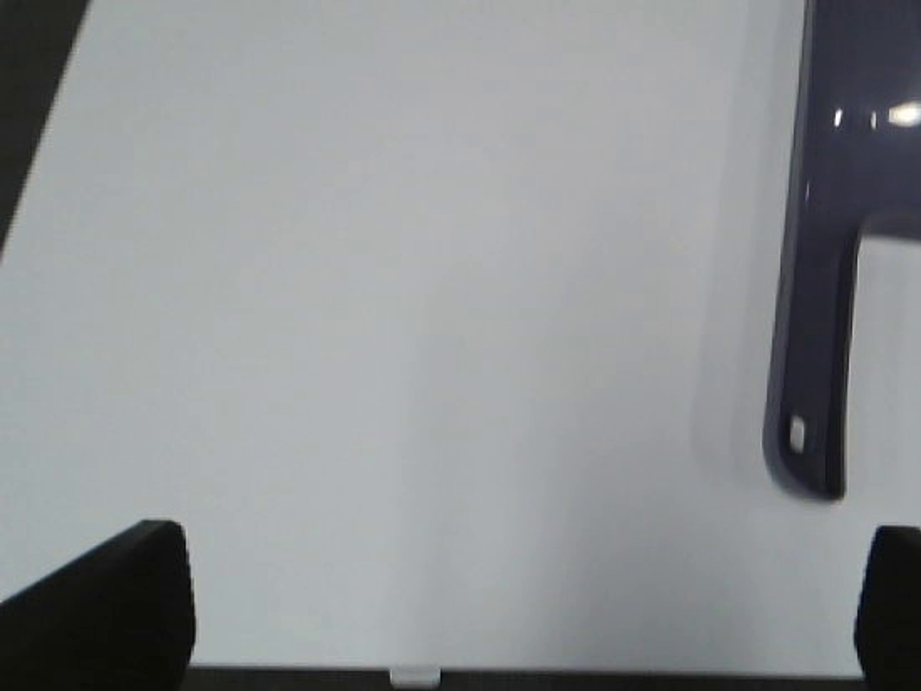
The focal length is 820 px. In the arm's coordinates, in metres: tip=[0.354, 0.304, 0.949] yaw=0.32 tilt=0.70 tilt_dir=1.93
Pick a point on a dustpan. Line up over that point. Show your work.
Dustpan: at (896, 136)
Going straight down, the gripper lands at: (534, 629)
Offset right in the image ≈ 0.175 m
Offset up in the image ≈ 0.233 m
Image right, in the arm's axes = (cos(yaw), sin(yaw)) = (cos(0.32), sin(0.32)) = (0.949, 0.315)
Image up, in the arm's axes = (-sin(yaw), cos(yaw)) = (-0.315, 0.949)
Move = offset right * image right + offset up * image up = 0.175 * (0.949, 0.315) + 0.233 * (-0.315, 0.949) = (0.093, 0.276) m
New position = tip + move = (0.354, 0.304) + (0.093, 0.276) = (0.447, 0.580) m
Length of the move = sqrt(0.093^2 + 0.276^2) = 0.291 m
Lined up before moving (within 0.02 m)? 0.291 >= 0.02, so no
